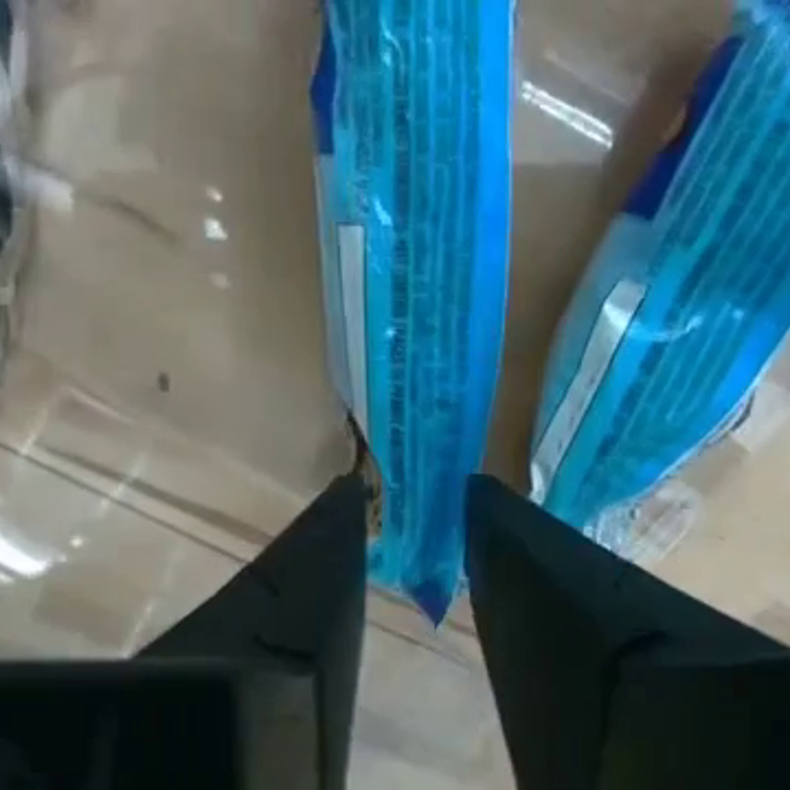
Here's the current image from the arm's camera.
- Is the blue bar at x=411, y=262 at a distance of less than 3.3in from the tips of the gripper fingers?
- Yep
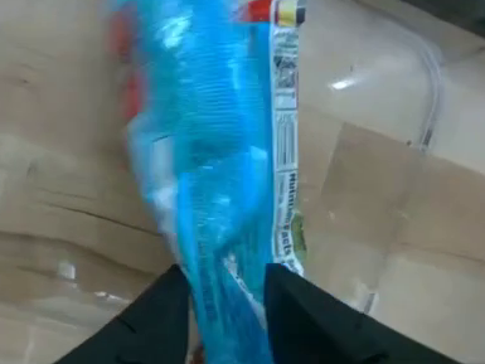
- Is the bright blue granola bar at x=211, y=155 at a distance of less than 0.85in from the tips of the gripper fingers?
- Nope
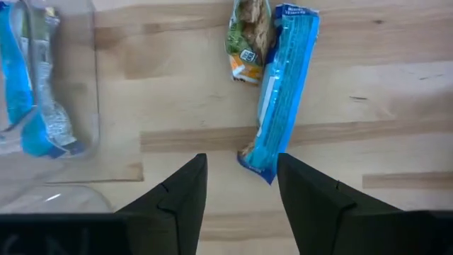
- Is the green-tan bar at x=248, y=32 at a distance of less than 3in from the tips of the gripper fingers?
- Nope
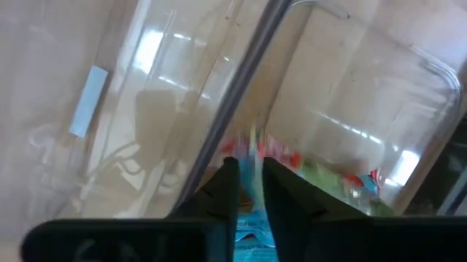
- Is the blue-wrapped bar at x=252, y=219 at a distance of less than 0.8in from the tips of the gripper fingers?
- Nope
